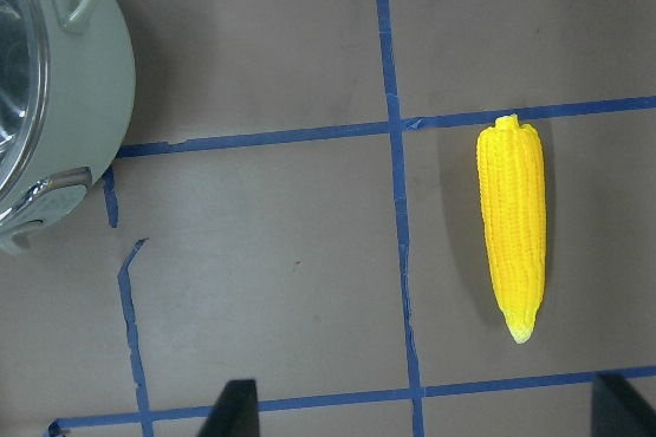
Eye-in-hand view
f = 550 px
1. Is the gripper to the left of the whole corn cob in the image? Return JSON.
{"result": true}
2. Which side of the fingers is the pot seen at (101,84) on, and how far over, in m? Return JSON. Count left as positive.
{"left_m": 0.20}
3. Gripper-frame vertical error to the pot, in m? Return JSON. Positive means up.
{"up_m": 0.11}
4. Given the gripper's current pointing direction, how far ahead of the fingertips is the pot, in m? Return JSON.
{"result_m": 0.22}
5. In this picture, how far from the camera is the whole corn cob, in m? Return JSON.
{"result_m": 0.43}
